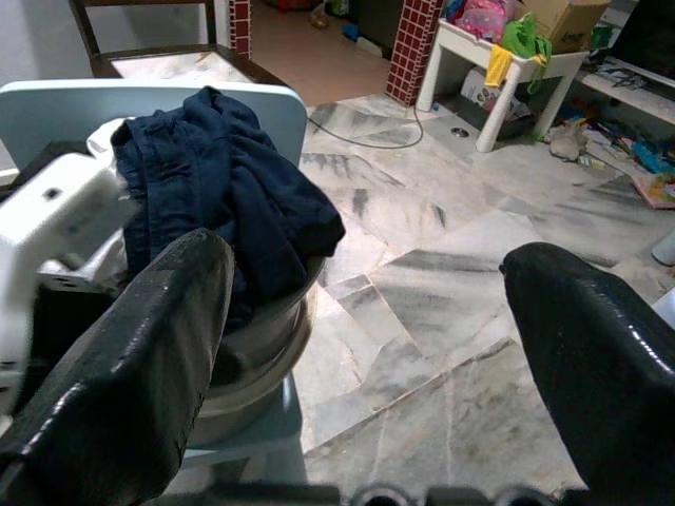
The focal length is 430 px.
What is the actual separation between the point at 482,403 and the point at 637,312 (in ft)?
3.502

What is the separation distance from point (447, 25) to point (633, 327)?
2.103 m

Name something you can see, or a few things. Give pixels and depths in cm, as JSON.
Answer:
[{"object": "metal basin", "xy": [259, 347], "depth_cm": 46.4}]

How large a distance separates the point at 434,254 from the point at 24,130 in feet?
3.633

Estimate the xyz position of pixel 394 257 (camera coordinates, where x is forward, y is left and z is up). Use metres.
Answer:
(1.337, -0.186, -0.037)

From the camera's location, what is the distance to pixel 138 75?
1063 millimetres

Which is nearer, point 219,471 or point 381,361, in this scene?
point 219,471

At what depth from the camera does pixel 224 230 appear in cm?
34.7

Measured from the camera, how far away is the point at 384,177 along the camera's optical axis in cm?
164.5

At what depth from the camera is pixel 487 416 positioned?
994 millimetres

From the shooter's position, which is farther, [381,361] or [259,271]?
[381,361]

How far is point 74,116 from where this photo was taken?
54.6 cm

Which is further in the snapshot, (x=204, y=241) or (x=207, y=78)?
(x=207, y=78)

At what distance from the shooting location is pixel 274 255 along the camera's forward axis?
356 millimetres

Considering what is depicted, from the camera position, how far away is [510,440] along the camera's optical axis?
0.963 m

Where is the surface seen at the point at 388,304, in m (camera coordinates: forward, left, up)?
(1.199, -0.149, -0.164)

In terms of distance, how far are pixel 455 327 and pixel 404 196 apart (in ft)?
1.888

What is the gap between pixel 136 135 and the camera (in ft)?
1.200
